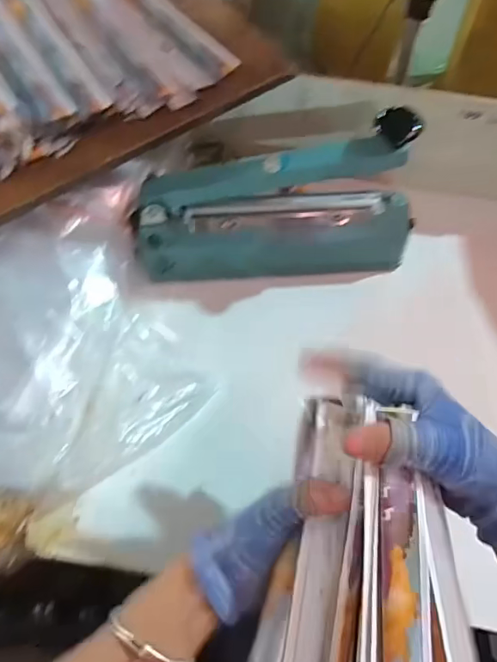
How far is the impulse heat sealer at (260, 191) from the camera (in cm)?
52.0
